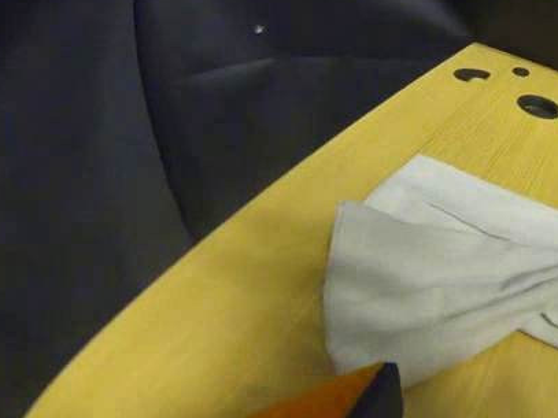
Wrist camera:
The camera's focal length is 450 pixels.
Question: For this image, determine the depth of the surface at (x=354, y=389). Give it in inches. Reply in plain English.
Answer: The surface at (x=354, y=389) lies at roughly 5.0 in from the camera.

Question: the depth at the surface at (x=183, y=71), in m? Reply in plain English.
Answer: The distance from the camera to the surface at (x=183, y=71) is 0.652 m.

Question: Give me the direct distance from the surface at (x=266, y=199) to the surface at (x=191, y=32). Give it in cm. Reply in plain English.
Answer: The surface at (x=266, y=199) and the surface at (x=191, y=32) are 42.9 cm apart.

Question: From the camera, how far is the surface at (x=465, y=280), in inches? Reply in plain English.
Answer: The surface at (x=465, y=280) sits 9.4 in from the camera.

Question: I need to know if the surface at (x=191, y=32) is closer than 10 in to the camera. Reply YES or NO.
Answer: NO

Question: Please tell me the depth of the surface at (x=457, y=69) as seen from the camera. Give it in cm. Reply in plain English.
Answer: From the lens, the surface at (x=457, y=69) is about 50.2 cm away.

